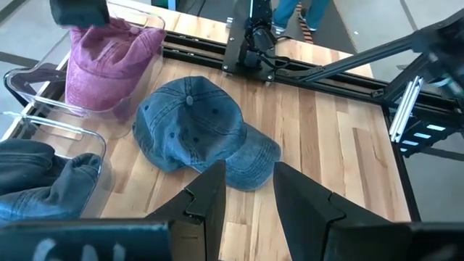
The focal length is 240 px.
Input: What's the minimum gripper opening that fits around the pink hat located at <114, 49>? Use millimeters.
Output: 130
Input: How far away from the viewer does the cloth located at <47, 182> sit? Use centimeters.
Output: 31.7
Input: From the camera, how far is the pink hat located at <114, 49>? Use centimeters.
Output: 43.9
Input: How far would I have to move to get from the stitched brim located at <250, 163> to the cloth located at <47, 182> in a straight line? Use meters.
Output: 0.302
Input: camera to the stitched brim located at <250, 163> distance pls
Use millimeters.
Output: 420
